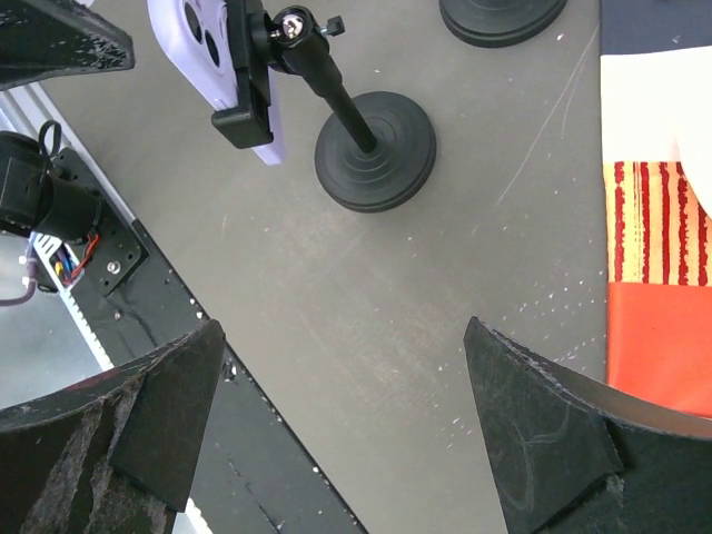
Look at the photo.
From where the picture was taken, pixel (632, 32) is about 34.4 centimetres away.
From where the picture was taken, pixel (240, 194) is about 44.3 centimetres away.
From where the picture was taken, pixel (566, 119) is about 35.2 centimetres away.
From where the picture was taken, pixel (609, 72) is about 34.4 centimetres away.
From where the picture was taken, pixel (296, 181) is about 42.4 centimetres away.
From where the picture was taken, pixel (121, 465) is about 8.2 centimetres away.
